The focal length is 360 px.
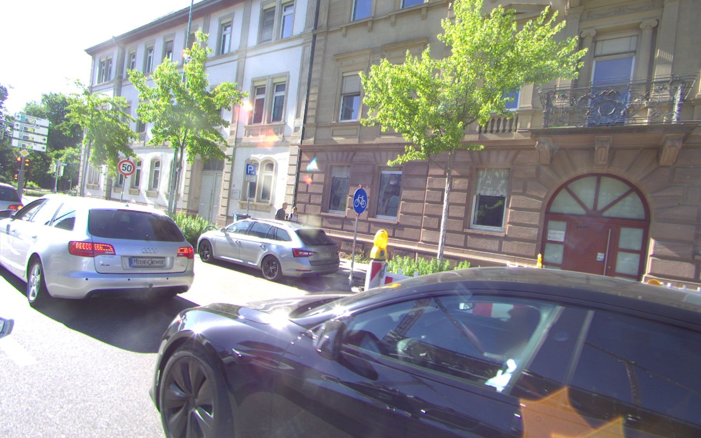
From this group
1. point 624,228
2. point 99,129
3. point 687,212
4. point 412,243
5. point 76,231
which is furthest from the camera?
point 99,129

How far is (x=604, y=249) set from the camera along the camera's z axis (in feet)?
33.0

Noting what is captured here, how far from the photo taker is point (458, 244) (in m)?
11.6

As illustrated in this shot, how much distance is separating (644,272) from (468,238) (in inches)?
178

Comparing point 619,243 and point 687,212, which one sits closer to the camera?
point 687,212

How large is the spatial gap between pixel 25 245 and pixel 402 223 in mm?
10064

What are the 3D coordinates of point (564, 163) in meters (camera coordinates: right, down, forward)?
(5.91, -1.74, 10.03)

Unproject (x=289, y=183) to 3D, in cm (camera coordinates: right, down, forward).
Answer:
(-279, -194, 1608)

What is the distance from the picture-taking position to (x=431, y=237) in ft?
39.8

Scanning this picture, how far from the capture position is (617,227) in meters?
9.92

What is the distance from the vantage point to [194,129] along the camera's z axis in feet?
47.1

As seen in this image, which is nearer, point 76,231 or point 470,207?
point 76,231

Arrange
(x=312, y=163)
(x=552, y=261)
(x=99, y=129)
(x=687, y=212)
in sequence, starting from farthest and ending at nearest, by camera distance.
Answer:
(x=99, y=129) > (x=312, y=163) > (x=552, y=261) > (x=687, y=212)

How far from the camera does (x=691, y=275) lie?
847 cm

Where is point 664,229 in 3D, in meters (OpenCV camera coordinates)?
(7.61, 0.02, 8.77)

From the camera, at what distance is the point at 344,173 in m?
14.6

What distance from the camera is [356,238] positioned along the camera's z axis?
1390 centimetres

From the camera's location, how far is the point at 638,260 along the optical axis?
31.7 feet

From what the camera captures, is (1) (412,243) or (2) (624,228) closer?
(2) (624,228)

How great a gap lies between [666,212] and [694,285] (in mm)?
1718

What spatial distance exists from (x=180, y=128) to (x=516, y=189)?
11.8 meters

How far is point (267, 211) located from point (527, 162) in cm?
1112

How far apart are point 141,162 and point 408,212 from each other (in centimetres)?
1975
